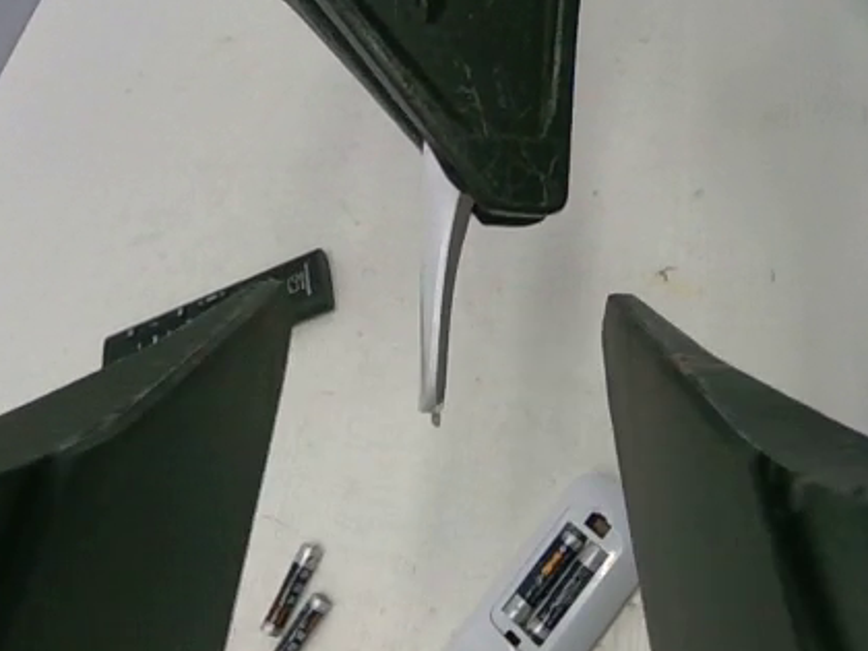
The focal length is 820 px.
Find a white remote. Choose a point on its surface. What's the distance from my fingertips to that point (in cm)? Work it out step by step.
Where the fingertips would meet: at (441, 309), depth ≈ 14.9 cm
White remote: at (540, 621), depth ≈ 32.2 cm
Forward = object depth - fingertip depth = 32.2 - 14.9 = 17.3 cm
Right of the fingertips ≈ 3.3 cm
Down from the fingertips ≈ 14.4 cm
Total distance = sqrt(forward^2 + right^2 + down^2) = sqrt(17.3^2 + 3.3^2 + 14.4^2) = 22.7 cm
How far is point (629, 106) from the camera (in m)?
0.449
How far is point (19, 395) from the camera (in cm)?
51.0
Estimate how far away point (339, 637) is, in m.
0.368
